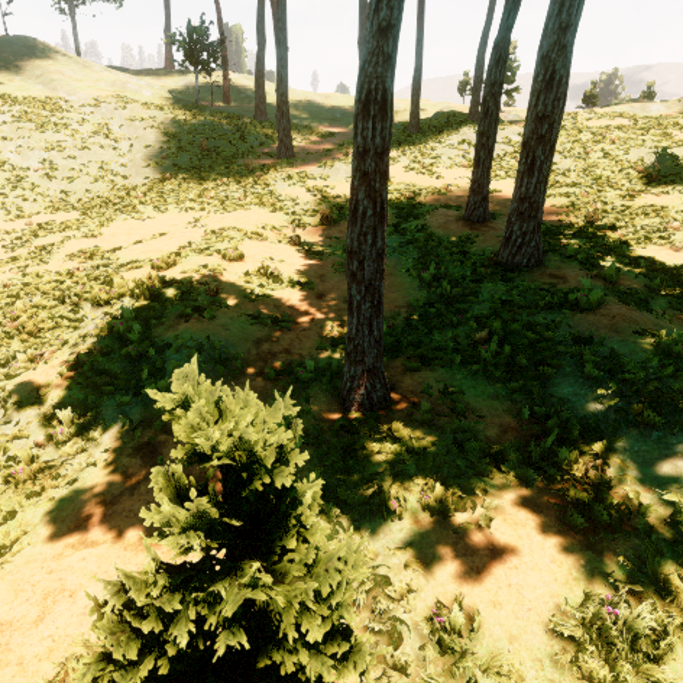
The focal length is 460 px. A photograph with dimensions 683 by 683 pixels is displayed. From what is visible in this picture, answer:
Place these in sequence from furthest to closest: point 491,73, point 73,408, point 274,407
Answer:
point 491,73 → point 73,408 → point 274,407

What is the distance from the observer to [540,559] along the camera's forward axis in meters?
5.17

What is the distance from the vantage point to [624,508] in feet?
18.4

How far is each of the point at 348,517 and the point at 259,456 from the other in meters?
3.91

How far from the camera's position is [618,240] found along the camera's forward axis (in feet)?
47.4

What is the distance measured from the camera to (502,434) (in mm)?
7082

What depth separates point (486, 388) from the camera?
8.11 metres

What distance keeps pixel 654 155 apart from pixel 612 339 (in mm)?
18649

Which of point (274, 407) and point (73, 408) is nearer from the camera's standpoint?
point (274, 407)

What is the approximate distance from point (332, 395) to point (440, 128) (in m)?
28.9

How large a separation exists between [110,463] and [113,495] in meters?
0.77

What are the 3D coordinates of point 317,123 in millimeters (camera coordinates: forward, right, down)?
(40011, -2107, -19177)

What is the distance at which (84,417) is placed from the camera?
809cm

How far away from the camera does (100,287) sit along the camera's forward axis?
12.4 m

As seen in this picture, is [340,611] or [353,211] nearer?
[340,611]

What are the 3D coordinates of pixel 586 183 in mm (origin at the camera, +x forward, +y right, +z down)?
(19607, 10448, -6776)

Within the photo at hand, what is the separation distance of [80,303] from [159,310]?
2.89 metres

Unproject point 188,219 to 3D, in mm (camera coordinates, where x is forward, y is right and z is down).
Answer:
(19189, -6408, -5150)

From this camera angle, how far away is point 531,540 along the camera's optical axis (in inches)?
211

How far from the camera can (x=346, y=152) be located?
2678 cm

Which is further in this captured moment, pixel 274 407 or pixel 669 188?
pixel 669 188

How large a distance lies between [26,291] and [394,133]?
25314 mm

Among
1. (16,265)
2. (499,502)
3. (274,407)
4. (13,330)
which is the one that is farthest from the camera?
(16,265)
